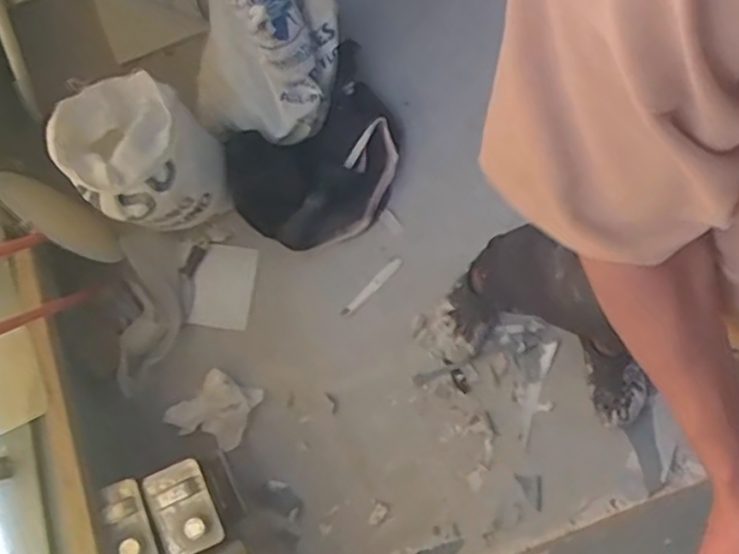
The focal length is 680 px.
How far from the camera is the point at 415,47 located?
1.44 m

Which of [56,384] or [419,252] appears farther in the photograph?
[419,252]

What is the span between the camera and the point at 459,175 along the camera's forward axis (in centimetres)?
144.0

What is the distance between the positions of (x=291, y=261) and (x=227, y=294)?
15.6cm

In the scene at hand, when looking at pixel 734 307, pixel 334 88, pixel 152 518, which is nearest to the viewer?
pixel 734 307

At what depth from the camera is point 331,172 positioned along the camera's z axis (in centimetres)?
139.4

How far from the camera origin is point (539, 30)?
324 millimetres

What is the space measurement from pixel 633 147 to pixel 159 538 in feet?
3.57

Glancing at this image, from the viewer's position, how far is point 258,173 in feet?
4.44

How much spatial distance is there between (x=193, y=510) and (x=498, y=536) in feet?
1.99

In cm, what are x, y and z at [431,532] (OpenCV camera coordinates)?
(12.4, 51.5, 135.9)

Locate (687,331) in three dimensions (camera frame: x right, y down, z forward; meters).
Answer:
(0.240, 0.041, 0.511)

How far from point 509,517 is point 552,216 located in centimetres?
105.9

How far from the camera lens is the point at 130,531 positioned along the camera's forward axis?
3.801 ft

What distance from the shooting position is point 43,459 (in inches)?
47.00

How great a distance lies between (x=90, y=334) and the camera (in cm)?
136.0

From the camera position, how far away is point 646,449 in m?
1.37

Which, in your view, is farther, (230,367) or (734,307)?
(230,367)

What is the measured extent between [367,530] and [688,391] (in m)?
0.97

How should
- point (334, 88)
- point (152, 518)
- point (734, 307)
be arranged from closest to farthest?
point (734, 307), point (152, 518), point (334, 88)

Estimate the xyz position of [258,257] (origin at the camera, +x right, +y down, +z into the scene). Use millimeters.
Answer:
(-236, -42, 1435)

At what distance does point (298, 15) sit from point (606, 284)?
95.2cm

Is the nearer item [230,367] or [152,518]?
[152,518]
